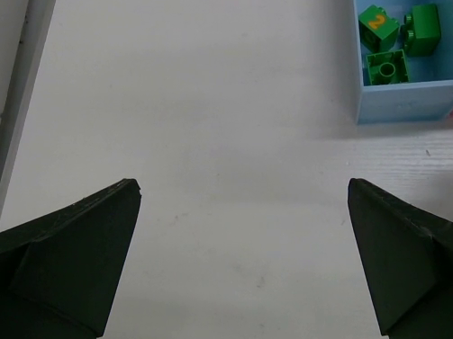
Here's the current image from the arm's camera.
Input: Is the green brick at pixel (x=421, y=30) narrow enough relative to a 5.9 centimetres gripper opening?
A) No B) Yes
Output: B
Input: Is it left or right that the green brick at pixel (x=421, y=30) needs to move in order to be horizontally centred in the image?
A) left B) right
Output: A
